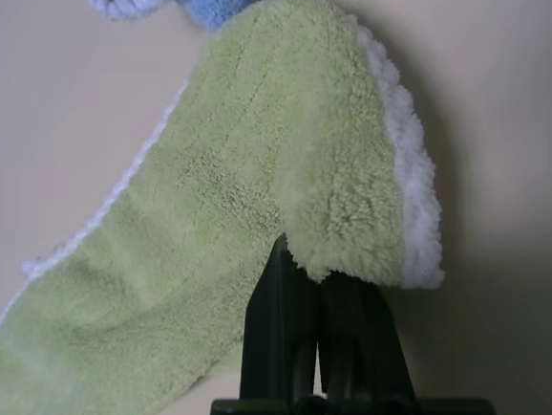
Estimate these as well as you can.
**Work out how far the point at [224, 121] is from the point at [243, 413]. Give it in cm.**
approx 11.2 cm

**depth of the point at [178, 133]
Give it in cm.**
I'd estimate 16.1 cm.

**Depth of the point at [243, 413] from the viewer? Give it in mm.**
Its depth is about 61 mm.

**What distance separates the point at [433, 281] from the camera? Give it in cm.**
I'd say 10.4 cm.

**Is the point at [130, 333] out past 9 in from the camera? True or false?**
False

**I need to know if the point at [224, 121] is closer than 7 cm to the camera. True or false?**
False

